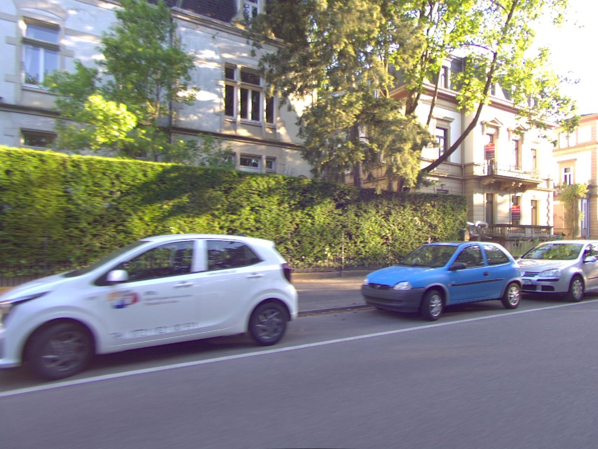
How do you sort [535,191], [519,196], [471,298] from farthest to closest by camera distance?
1. [535,191]
2. [519,196]
3. [471,298]

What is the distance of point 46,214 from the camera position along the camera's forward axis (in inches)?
350

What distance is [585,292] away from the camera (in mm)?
8856

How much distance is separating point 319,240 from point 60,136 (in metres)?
8.51

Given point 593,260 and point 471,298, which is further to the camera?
point 593,260

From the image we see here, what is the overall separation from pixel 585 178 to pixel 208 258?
40.8m

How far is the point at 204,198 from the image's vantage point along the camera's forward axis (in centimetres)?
1064

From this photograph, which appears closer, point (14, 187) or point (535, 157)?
point (14, 187)

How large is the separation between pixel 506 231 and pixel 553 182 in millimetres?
17297

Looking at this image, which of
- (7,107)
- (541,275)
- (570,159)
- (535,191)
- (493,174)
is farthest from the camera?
(570,159)

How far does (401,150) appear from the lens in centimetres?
1230

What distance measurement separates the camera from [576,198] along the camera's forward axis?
109ft

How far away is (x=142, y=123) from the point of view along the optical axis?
10984mm

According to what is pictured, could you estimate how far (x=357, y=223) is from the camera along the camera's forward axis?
13.3 meters

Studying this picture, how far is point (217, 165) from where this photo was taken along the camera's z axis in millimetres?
10780

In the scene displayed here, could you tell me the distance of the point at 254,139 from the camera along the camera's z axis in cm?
1740

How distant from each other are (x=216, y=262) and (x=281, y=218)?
7018mm

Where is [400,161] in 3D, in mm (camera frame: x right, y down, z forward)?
(3159, -1859, 11283)

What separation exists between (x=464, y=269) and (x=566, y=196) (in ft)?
113

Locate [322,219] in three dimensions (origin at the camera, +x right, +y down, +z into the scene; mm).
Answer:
(818, -147, 12487)

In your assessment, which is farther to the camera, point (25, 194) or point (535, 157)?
point (535, 157)

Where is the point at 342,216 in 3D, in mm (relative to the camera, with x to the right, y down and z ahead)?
(1528, -272, 12957)

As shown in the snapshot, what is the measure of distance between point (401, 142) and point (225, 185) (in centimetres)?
568
